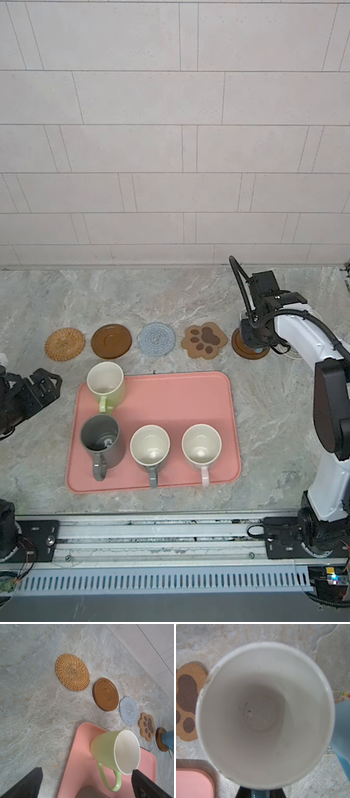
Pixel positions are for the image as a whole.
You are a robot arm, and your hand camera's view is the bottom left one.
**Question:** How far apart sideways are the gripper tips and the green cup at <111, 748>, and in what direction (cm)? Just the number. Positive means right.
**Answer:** 4.8

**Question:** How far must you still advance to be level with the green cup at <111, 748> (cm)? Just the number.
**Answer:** 8.1

